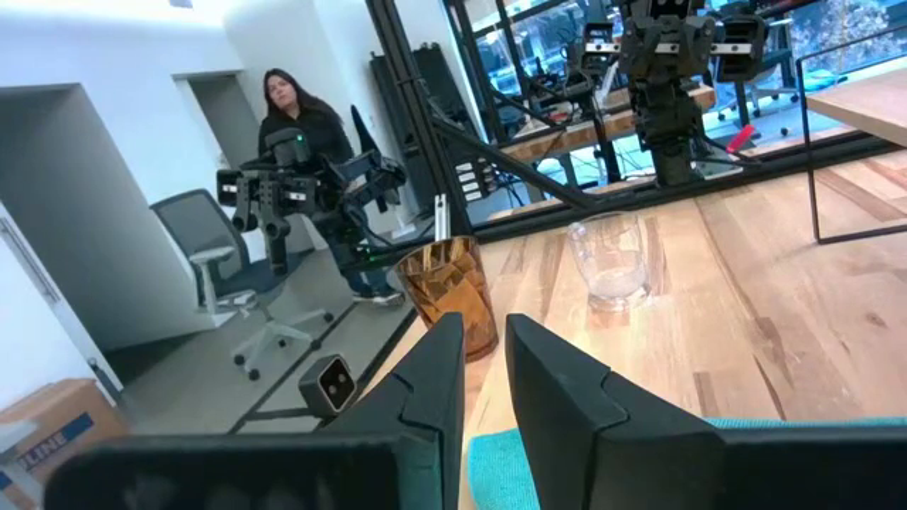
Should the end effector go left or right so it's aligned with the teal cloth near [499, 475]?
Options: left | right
right
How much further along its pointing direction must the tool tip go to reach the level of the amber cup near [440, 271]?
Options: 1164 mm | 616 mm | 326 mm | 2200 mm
326 mm
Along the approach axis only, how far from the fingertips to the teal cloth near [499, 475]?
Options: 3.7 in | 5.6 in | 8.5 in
5.6 in
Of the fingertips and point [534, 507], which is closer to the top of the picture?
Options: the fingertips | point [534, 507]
the fingertips
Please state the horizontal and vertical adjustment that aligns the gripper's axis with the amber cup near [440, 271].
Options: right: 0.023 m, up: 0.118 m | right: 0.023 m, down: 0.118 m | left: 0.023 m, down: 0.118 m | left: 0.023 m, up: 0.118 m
left: 0.023 m, down: 0.118 m
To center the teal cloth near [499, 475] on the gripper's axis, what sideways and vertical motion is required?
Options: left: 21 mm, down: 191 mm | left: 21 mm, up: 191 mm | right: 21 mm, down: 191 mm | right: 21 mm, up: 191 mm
right: 21 mm, down: 191 mm
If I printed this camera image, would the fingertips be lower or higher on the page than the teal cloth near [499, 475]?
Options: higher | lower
higher
